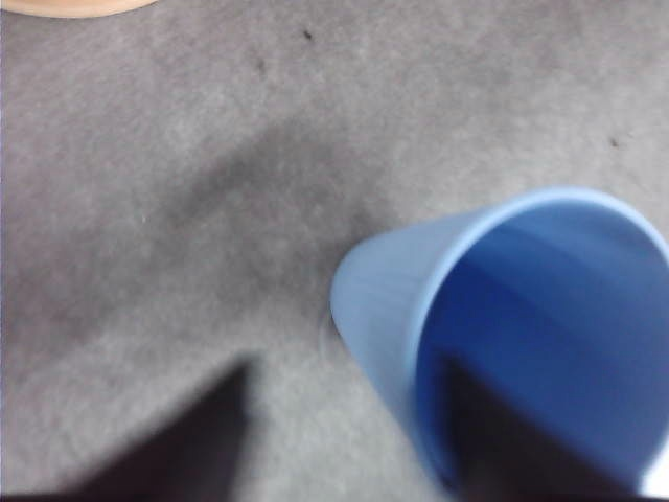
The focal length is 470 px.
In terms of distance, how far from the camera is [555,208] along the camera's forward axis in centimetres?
13.0

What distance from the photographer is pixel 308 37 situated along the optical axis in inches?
7.88

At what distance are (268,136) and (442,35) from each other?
0.309ft

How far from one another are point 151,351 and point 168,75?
108 millimetres

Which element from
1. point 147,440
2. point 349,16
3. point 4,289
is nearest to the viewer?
point 147,440

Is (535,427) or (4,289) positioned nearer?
(535,427)

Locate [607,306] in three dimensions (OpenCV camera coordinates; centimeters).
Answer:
(7.6, 1.7, 13.9)

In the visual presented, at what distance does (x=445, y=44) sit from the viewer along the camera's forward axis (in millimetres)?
219

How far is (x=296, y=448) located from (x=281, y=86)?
15.5 centimetres

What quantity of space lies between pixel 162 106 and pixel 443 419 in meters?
0.154

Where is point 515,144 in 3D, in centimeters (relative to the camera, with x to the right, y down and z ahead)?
(8.2, -5.2, 23.3)

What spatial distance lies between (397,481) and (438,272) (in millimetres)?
159

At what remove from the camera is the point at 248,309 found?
0.652 feet

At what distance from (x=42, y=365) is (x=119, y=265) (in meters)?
0.046

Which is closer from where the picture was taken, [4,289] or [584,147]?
[4,289]

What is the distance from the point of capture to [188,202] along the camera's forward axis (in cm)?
18.9

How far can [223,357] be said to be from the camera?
0.646 feet

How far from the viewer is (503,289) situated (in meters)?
0.181

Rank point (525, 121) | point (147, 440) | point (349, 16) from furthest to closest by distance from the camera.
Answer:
point (525, 121) > point (349, 16) > point (147, 440)

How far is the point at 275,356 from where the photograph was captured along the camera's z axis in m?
0.203

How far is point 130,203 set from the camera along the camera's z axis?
7.20 inches

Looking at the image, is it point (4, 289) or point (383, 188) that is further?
point (383, 188)

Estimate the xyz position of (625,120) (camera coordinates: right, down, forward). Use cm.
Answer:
(14.7, -6.9, 25.3)
